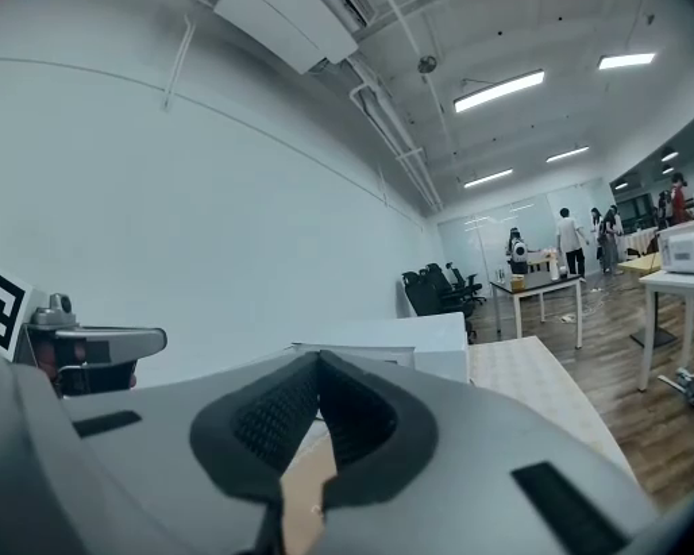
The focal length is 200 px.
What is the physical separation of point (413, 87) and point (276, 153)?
101.24 inches

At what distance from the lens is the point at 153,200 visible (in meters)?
0.499

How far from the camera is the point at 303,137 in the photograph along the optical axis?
1338mm

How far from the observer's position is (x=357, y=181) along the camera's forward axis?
1.982m

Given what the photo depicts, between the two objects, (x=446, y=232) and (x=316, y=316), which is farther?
(x=446, y=232)

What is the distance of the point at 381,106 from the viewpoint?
1578 millimetres

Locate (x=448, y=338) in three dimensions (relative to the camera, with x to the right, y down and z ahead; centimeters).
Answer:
(20.8, 12.5, 39.8)

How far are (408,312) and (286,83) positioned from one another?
288.3cm

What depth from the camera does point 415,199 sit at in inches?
180.01

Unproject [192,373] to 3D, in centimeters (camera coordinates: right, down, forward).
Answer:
(-53.0, 35.5, 57.0)

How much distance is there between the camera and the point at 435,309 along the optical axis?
2676 millimetres

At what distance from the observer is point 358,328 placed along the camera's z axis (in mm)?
635

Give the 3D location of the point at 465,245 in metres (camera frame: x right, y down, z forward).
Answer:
(3.055, -0.778, 4.921)

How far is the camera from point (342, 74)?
165.4 centimetres

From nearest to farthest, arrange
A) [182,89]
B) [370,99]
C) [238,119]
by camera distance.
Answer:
[182,89] < [238,119] < [370,99]

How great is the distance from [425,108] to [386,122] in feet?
5.134

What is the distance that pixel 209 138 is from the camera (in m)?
0.696

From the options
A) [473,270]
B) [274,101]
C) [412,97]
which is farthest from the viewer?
[473,270]

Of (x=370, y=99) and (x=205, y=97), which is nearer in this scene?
(x=205, y=97)

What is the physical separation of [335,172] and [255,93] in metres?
0.896

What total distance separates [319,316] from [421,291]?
174.1 cm

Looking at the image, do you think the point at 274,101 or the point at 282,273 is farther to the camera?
the point at 274,101

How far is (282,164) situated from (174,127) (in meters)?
0.656
